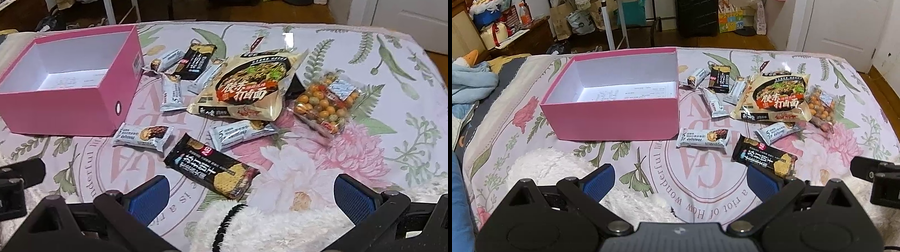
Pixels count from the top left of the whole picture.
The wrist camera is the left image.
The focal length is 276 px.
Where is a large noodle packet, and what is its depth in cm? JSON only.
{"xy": [251, 85], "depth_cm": 42.2}
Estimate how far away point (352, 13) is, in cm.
139.3
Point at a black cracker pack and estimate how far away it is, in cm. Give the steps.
Position in the image: (210, 166)
Opposite edges: (201, 185), (218, 151)
Size in pixels = √((218 - 201)² + (185 - 151)²) = 38 px
True size ≈ 5.5 cm
Distance = focal length · true size / size in pixels = 276 · 5.5 / 38 = 39.9 cm
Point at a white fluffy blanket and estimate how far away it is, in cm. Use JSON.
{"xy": [328, 218], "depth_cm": 26.8}
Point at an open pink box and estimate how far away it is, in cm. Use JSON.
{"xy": [59, 111], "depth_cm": 38.3}
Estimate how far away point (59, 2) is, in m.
1.52
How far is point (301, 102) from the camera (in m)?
0.44
